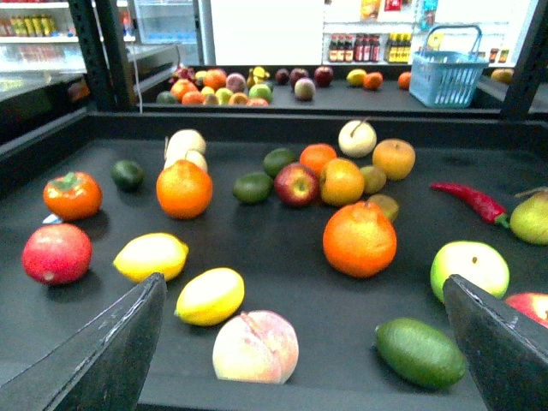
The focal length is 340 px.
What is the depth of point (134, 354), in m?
0.081
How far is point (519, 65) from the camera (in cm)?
86.2
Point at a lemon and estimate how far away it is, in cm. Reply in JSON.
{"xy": [151, 253], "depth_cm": 44.1}
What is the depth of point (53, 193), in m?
0.578
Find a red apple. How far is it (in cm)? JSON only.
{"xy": [295, 181], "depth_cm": 62.7}
